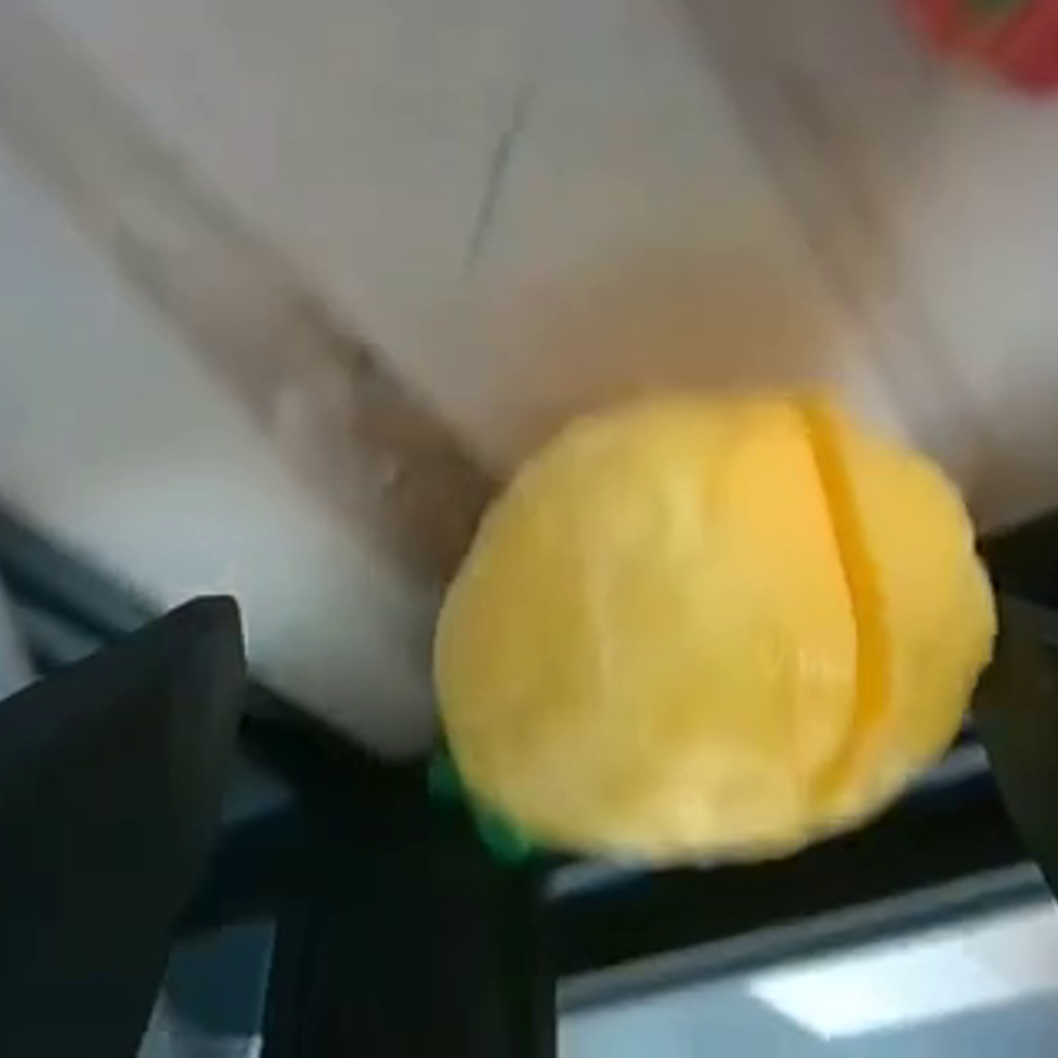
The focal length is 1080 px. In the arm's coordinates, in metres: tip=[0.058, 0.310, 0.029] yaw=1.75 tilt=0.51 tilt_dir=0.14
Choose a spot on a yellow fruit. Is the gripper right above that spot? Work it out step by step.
Yellow fruit: pixel (715, 626)
Going straight down, the gripper lands at: (638, 641)
Offset right in the picture ≈ 0.006 m
Offset up in the picture ≈ 0.011 m
Picture right, in the arm's axes = (cos(yaw), sin(yaw)) = (cos(1.75), sin(1.75)) = (-0.178, 0.984)
Picture up, in the arm's axes = (-sin(yaw), cos(yaw)) = (-0.984, -0.178)
Move = offset right × picture right + offset up × picture up = 0.006 × (-0.178, 0.984) + 0.011 × (-0.984, -0.178) = (-0.012, 0.004) m
New position = tip + move = (0.058, 0.310) + (-0.012, 0.004) = (0.046, 0.314) m
Distance to move = √((-0.012)² + 0.004²) = 0.013 m
Lined up (within 0.02 m)? 0.013 < 0.02, so yes
